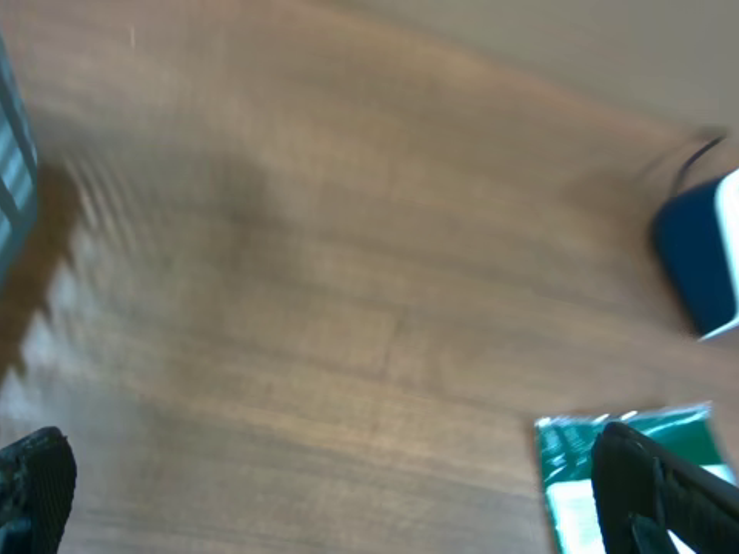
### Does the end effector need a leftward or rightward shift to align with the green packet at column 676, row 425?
Right

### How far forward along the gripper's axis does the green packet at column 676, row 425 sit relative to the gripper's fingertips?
8.1 in

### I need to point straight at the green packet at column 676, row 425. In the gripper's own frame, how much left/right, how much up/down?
Right 9.8 in and down 7.2 in

